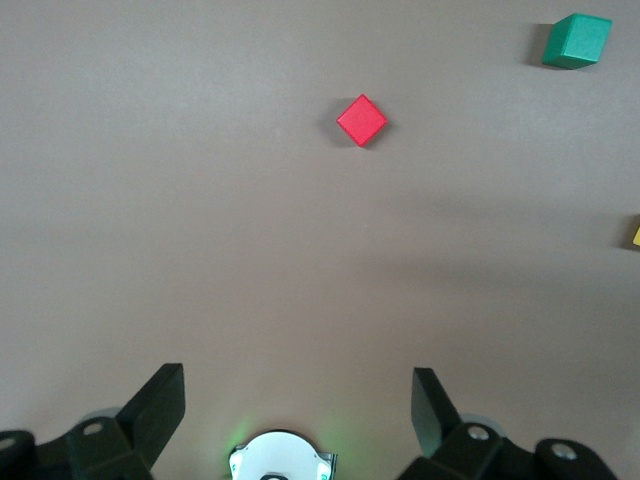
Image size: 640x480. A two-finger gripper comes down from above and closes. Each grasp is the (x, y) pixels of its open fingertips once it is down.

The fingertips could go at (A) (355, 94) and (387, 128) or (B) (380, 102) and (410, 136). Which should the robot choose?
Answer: A

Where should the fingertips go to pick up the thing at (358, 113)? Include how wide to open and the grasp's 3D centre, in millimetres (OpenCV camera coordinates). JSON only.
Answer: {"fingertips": [[341, 140], [380, 103]], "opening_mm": 72, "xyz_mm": [53, -170, 540]}

